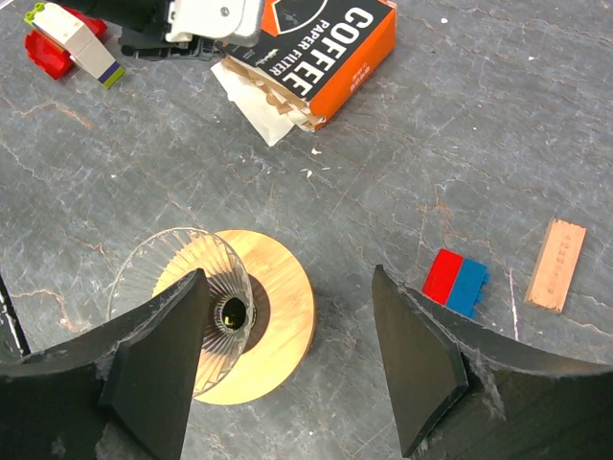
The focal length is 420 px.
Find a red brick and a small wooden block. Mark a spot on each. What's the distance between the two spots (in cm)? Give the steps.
Red brick: at (48, 53), depth ≈ 50.9 cm
Small wooden block: at (556, 264), depth ≈ 33.0 cm
Offset in the image plane ≈ 57.2 cm
Depth offset = 50.9 − 33.0 = 17.9 cm
Total distance = √(offset in the image plane² + depth offset²) = √(57.2² + 17.9²) = 59.9 cm
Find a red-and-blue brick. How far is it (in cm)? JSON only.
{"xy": [457, 281], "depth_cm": 32.5}
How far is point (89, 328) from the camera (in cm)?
40.7
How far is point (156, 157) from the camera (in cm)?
45.7
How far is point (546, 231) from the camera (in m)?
0.349
